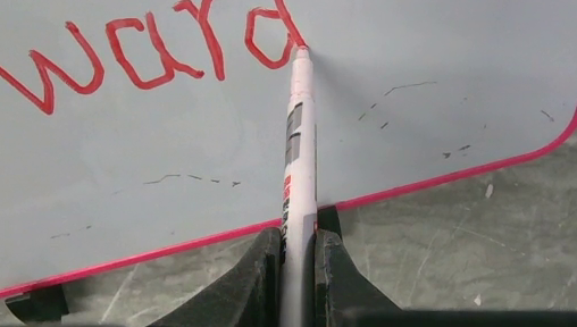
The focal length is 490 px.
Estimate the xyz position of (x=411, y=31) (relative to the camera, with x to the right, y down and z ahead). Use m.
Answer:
(0.048, -0.051, 0.188)

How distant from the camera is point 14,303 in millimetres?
248

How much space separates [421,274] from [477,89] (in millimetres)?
120

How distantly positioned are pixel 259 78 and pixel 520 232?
0.645 ft

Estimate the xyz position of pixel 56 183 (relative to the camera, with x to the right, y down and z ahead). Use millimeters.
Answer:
(-97, 8, 213)

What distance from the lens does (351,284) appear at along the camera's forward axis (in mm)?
99

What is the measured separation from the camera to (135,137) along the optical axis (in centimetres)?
20.2

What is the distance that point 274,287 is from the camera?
0.380 ft

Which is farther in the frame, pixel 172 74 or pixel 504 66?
pixel 504 66

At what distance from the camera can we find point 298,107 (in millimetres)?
169

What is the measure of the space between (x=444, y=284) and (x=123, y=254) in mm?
181

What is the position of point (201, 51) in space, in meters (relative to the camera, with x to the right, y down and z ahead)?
(-0.030, -0.039, 0.178)

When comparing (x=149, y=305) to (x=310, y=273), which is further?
(x=149, y=305)

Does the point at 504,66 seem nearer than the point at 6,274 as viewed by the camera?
Yes

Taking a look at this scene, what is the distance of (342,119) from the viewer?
0.714 feet

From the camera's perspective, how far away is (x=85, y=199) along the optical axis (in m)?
0.222

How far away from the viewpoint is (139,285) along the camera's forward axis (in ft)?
0.931

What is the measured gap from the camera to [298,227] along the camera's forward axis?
13.6 cm

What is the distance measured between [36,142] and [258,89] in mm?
87

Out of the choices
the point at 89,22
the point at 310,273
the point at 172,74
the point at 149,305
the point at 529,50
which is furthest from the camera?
the point at 149,305

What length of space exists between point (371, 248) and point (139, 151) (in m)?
0.147

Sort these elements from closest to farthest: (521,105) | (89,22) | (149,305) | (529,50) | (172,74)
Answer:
1. (89,22)
2. (172,74)
3. (529,50)
4. (521,105)
5. (149,305)

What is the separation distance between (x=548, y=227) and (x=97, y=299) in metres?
0.270
